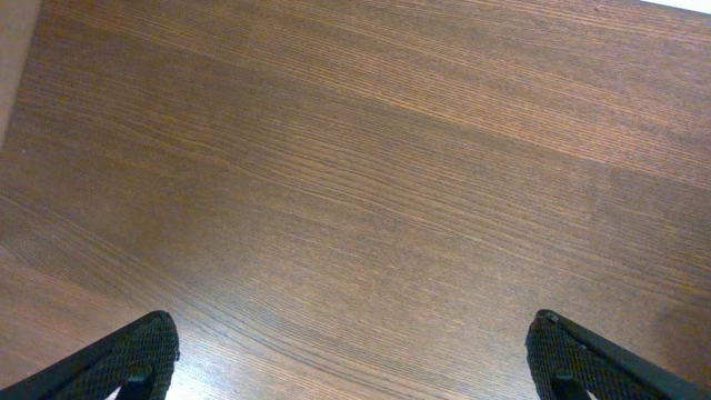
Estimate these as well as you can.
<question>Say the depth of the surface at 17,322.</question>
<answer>Looks like 404 millimetres.</answer>
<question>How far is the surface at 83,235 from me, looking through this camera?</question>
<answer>About 397 millimetres.</answer>
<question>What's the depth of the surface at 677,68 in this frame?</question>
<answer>I'd say 324 millimetres.</answer>
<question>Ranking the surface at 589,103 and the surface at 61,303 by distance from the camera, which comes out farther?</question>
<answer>Farther: the surface at 61,303</answer>
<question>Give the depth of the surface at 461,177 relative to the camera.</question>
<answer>346 millimetres from the camera.</answer>
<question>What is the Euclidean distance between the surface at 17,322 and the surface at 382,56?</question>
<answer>Roughly 499 millimetres.</answer>
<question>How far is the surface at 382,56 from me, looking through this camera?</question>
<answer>360 millimetres.</answer>
